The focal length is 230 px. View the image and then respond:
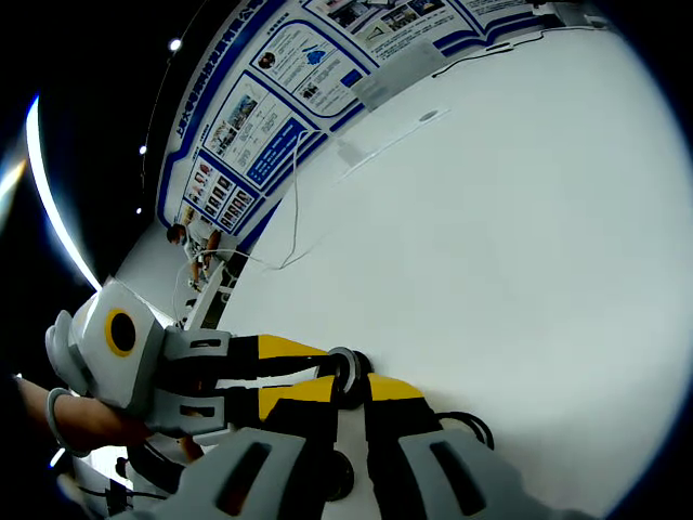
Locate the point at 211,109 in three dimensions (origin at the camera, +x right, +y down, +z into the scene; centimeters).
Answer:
(-158.0, -179.9, 177.3)

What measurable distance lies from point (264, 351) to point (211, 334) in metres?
0.047

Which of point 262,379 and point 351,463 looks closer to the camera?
point 351,463

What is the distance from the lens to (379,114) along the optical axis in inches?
26.03

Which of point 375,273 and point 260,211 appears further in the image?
point 260,211

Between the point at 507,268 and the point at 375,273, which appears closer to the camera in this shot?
the point at 507,268

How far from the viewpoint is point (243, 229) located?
330.2 cm

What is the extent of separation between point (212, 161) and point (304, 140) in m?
1.357

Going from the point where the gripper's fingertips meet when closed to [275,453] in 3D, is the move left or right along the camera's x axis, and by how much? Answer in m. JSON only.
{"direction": "left", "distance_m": 0.024}

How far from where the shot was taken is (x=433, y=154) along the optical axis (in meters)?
0.250

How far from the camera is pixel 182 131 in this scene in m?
1.984

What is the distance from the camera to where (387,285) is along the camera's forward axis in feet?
0.609

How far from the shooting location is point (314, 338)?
21.5 centimetres

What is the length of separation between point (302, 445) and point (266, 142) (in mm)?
2659

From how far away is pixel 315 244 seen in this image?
0.353 m

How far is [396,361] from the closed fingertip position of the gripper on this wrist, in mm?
28

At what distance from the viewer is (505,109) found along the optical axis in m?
0.189

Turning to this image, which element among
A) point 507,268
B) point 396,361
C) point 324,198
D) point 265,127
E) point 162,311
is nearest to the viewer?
point 507,268

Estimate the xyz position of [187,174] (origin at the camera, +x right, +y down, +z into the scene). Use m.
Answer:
(-2.412, -1.382, 2.554)

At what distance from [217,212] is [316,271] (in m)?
3.584

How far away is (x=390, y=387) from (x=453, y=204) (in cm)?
15.7

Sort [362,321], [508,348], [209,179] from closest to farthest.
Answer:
[508,348], [362,321], [209,179]

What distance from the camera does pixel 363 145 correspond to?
0.515m

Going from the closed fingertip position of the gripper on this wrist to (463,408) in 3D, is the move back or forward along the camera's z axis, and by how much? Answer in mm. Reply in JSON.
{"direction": "back", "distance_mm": 36}

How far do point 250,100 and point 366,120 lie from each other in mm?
1831

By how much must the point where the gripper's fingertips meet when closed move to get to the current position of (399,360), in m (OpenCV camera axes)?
(0.027, -0.003, 0.011)

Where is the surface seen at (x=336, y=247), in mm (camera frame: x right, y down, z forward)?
(-19, -27, 295)
